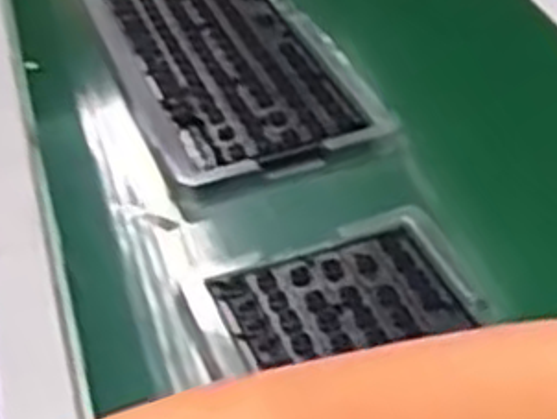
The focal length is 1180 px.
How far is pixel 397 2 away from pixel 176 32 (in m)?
0.947

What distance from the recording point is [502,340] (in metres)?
0.249

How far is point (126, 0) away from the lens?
3.248 feet

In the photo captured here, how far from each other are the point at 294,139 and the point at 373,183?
62mm

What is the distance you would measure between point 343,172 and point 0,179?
8.89 inches

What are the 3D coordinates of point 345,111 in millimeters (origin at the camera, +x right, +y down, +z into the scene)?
(48, -69, 827)

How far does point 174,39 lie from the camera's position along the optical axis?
94.2 cm

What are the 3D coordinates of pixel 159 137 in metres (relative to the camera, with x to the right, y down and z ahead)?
(-0.085, -0.052, 0.848)

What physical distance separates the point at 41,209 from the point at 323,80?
247 mm

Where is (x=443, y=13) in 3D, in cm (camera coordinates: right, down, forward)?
(26.3, -31.1, 185.7)

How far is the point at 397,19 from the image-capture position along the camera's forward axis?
1867mm

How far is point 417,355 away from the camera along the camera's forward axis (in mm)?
253

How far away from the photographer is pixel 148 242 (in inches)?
29.41

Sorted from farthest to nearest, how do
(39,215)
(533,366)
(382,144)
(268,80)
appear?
(268,80) → (382,144) → (39,215) → (533,366)

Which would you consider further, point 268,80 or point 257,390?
point 268,80

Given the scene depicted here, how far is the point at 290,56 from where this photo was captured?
897 millimetres

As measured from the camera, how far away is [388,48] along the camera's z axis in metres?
1.894

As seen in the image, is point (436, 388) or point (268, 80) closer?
point (436, 388)

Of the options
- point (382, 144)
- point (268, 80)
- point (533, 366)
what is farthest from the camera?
point (268, 80)

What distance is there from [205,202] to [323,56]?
0.178 metres

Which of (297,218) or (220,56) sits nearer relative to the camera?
(297,218)

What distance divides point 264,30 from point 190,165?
0.634ft

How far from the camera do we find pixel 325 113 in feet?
2.730
